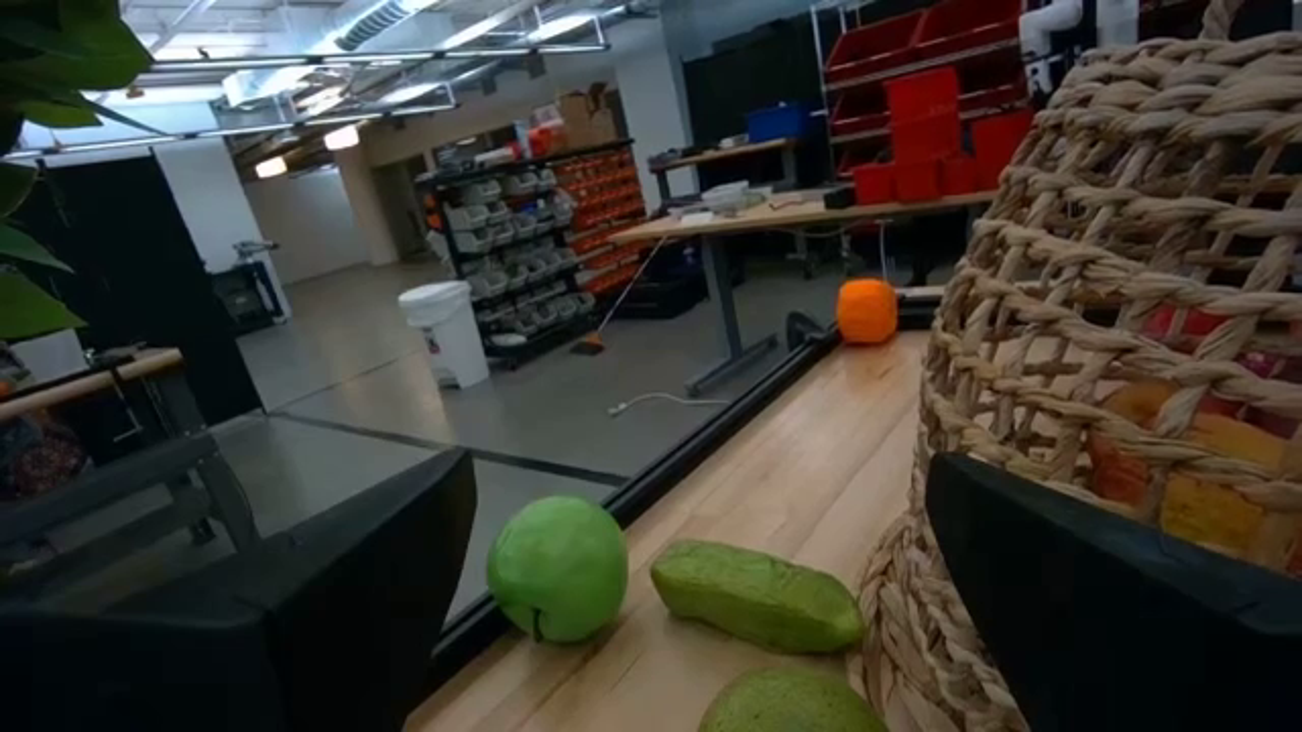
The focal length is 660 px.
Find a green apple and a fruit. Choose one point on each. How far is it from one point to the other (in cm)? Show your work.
Green apple: at (558, 558), depth ≈ 35.7 cm
Fruit: at (770, 600), depth ≈ 32.7 cm
Gap in the image plane ≈ 11.1 cm
Depth gap = 35.7 − 32.7 = 3.0 cm
Straight-line distance = √(gap in the image plane² + depth gap²) = √(11.1² + 3.0²) = 11.5 cm
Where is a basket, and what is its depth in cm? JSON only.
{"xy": [1142, 220], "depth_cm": 18.3}
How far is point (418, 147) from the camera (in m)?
5.662
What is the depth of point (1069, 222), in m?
0.199
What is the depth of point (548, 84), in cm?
552.9
